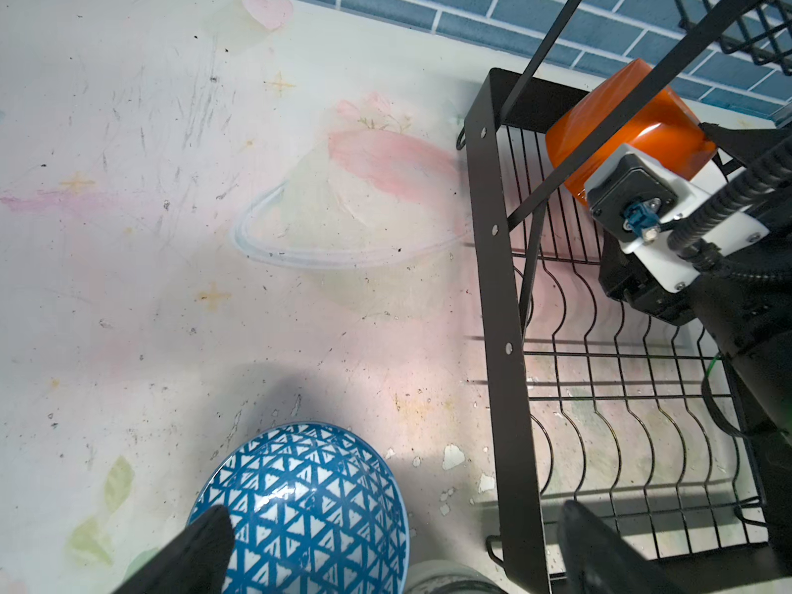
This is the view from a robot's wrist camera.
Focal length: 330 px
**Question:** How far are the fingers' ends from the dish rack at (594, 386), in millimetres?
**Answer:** 298 mm

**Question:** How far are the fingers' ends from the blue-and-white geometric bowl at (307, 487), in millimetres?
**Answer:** 150 mm

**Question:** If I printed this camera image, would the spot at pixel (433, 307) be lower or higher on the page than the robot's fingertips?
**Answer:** higher

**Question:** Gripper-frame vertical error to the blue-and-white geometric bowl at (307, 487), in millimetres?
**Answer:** down by 107 mm

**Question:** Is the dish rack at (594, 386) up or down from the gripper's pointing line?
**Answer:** down

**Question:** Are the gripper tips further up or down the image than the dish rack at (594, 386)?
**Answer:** down

